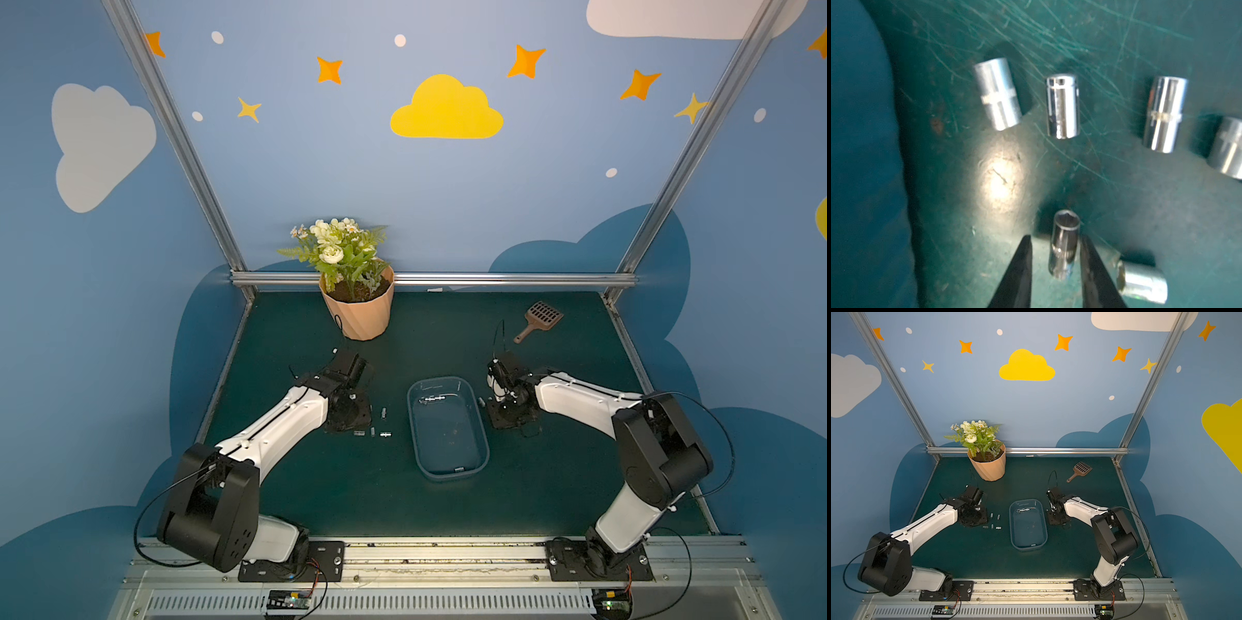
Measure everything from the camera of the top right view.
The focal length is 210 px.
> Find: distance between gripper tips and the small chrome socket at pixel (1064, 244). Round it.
about 1 centimeter
